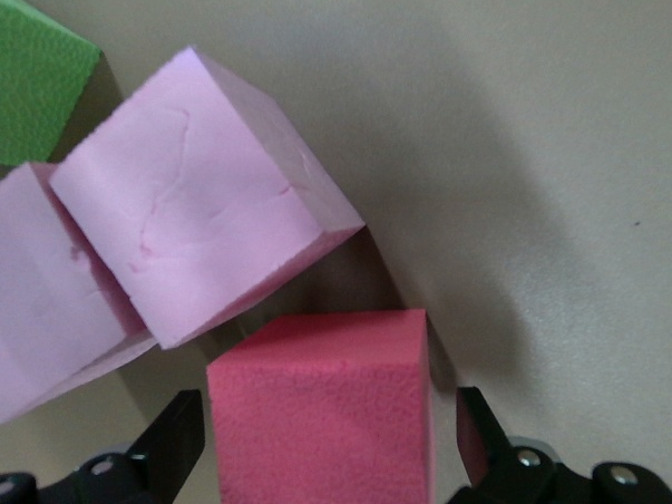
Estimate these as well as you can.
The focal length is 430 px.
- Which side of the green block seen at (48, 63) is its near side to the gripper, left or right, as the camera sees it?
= right
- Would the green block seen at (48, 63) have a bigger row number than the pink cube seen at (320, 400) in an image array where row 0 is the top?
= no
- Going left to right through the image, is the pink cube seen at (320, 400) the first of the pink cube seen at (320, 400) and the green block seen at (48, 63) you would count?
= no
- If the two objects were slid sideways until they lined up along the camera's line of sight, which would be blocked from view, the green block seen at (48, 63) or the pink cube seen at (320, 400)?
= the green block
